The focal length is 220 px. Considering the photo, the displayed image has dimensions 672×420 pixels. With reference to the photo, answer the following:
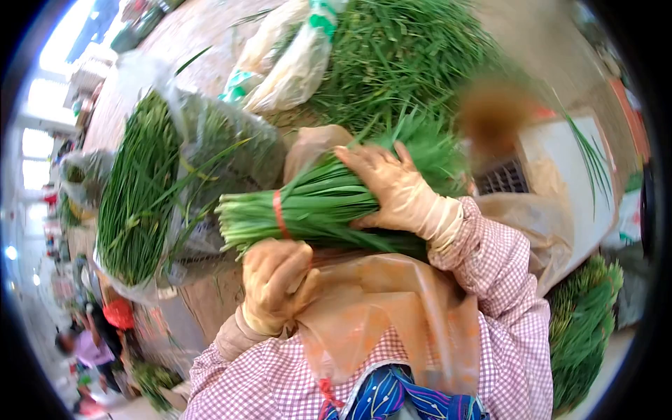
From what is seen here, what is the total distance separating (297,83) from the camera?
65.8cm

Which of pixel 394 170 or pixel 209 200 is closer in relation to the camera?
pixel 394 170

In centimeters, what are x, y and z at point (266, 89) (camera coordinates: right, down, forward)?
(-23.1, -44.7, 66.3)

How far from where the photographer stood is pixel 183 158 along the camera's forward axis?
0.336m

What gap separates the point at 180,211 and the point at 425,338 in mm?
466

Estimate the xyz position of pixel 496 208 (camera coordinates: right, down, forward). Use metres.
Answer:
(0.321, -0.008, 0.323)

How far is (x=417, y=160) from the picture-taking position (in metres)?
0.299

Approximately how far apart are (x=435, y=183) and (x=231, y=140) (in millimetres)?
444

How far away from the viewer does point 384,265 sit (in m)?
0.258

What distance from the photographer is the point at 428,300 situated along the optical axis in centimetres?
19.0

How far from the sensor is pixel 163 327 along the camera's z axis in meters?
0.971

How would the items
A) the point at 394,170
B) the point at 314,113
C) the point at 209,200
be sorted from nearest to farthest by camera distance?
the point at 394,170
the point at 209,200
the point at 314,113

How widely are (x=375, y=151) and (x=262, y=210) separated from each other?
17.6 centimetres

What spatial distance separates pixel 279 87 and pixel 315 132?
0.420 metres

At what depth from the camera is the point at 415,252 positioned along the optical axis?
11.72 inches

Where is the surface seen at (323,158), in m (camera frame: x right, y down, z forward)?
(-0.009, -0.083, 0.326)

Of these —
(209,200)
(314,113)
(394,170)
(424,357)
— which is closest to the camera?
(424,357)

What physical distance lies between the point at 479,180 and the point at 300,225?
0.616 meters

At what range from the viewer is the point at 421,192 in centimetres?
25.0

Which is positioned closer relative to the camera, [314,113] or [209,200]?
[209,200]

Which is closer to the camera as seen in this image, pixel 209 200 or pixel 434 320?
pixel 434 320

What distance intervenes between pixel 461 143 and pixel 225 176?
71.3 cm

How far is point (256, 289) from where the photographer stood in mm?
225
